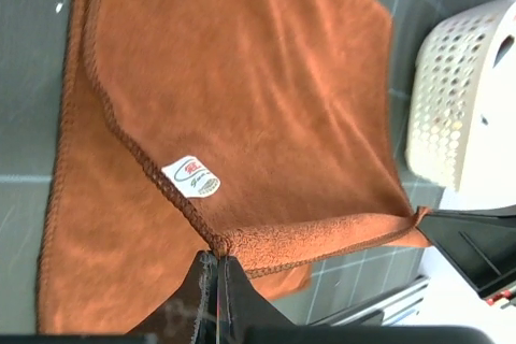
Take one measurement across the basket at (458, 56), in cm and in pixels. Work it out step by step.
Real span ~ 19.9 cm
Opposite edges: (428, 178), (482, 6)
Span in the image = sqrt((482 - 428)**2 + (178 - 6)**2) = 180 px
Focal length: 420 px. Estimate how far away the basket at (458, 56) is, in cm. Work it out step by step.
Distance from the camera = focal length * real span / span in the image = 420 * 19.9 / 180 = 46.4 cm
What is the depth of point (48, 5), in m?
0.20
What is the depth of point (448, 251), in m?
0.36
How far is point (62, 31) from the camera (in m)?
0.21
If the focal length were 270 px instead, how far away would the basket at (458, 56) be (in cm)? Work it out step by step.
Distance from the camera = focal length * real span / span in the image = 270 * 19.9 / 180 = 29.9 cm
